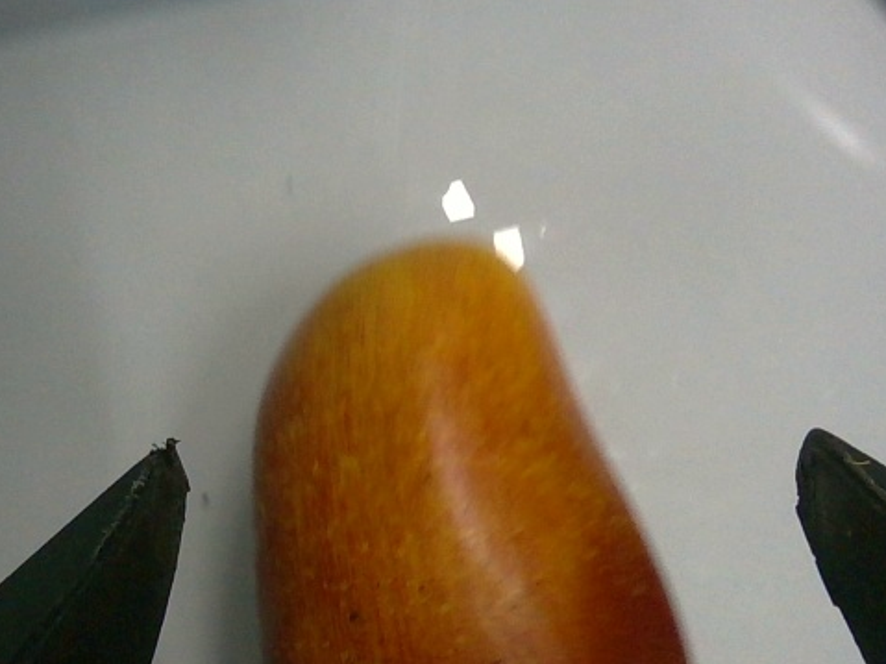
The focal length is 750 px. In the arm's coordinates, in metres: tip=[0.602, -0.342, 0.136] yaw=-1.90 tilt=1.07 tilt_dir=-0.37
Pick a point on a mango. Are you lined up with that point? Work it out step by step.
Mango: at (459, 518)
Where the gripper would land, going straight down: (481, 485)
Offset right in the image ≈ -0.003 m
Offset up in the image ≈ -0.004 m
Image right, in the arm's axes = (cos(yaw), sin(yaw)) = (cos(-1.90), sin(-1.90)) = (-0.323, -0.946)
Image up, in the arm's axes = (-sin(yaw), cos(yaw)) = (0.946, -0.323)
Move = offset right × image right + offset up × image up = -0.003 × (-0.323, -0.946) + (-0.004) × (0.946, -0.323) = (-0.003, 0.004) m
New position = tip + move = (0.602, -0.342) + (-0.003, 0.004) = (0.599, -0.338) m
Distance to move = √((-0.003)² + 0.004²) = 0.005 m
Lined up (within 0.02 m)? 0.005 < 0.02, so yes
